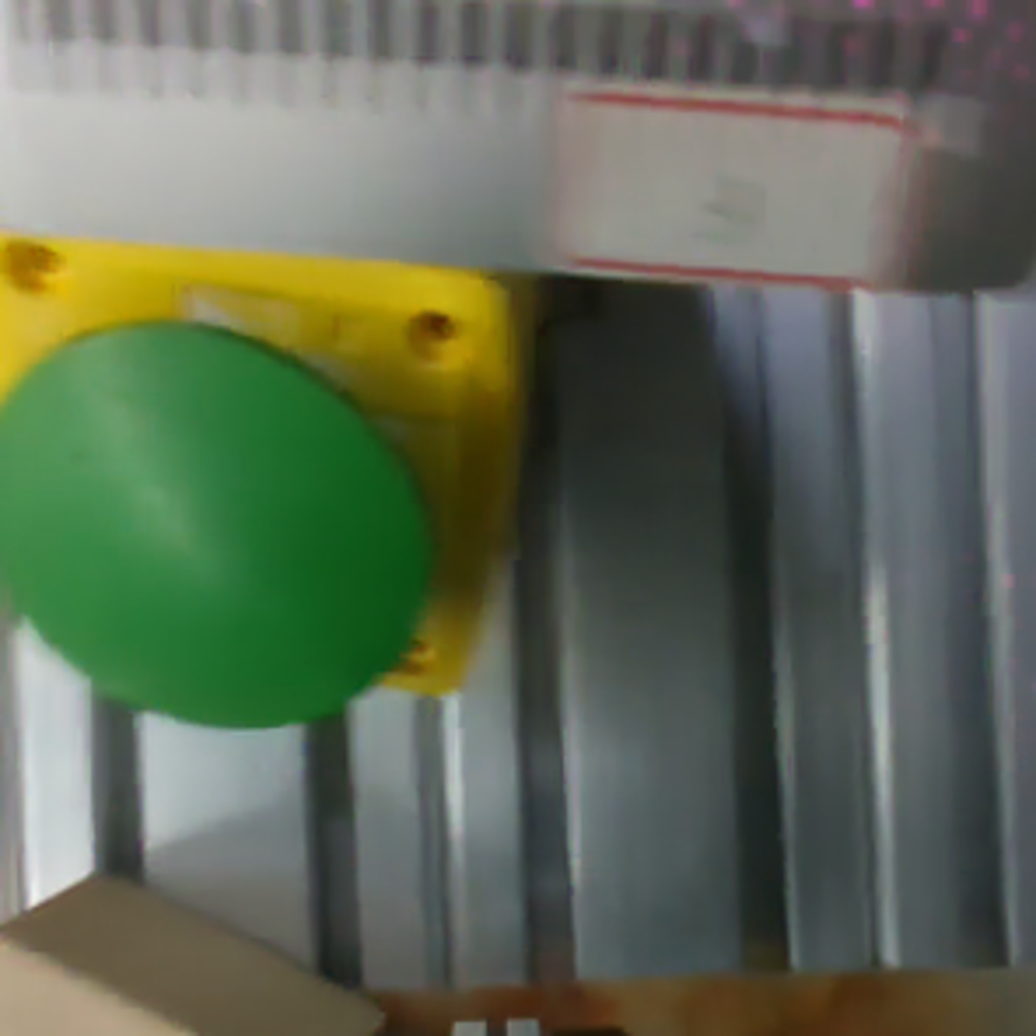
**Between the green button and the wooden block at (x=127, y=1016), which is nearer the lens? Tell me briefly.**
Pretty sure it's the green button.

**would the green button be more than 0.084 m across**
no

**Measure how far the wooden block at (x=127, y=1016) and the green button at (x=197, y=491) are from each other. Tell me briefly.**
That's roughly 0.089 m.

